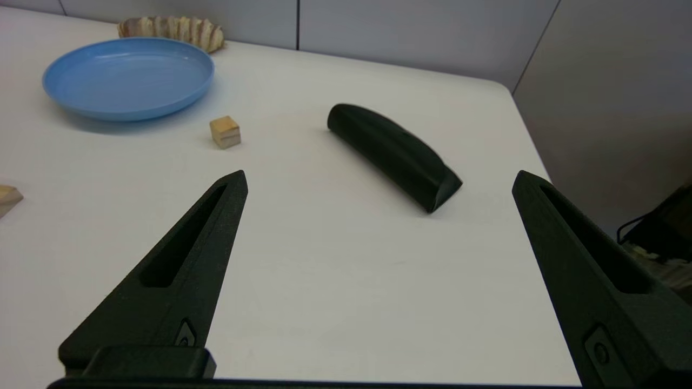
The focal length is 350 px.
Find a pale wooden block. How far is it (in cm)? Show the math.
Position in the image: (224, 126)
Endpoints: (221, 118), (230, 146)
Apparent size = sqrt((230 - 221)^2 + (146 - 118)^2) = 29 px
Real size ≈ 3.6 cm
Depth = focal length * real size / apparent size = 350 * 3.6 / 29 = 43.4 cm
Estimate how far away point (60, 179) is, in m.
0.355
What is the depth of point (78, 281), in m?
0.280
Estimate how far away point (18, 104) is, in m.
0.437
